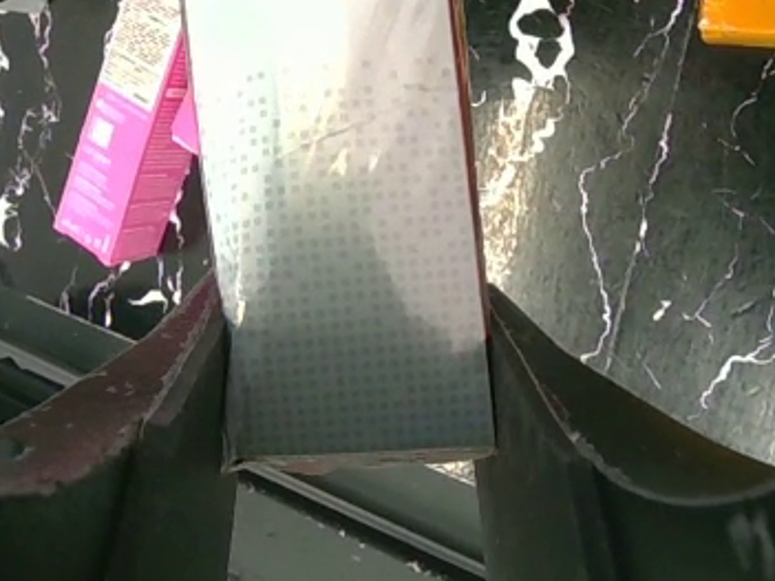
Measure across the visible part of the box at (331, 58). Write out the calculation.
Physical size: about 3.8 cm
Edge pixels: (193, 72), (461, 45)
Apparent size = sqrt((461 - 193)^2 + (72 - 45)^2) = 269 px
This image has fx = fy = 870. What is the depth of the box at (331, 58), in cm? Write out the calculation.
Distance = focal length * physical size / apparent size = 870 * 3.8 / 269 = 12.3 cm
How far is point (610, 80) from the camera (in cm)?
30.9
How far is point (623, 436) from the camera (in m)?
0.093
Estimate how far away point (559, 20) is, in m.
0.316
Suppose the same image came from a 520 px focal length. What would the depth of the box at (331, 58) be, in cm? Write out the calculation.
Distance = focal length * physical size / apparent size = 520 * 3.8 / 269 = 7.3 cm
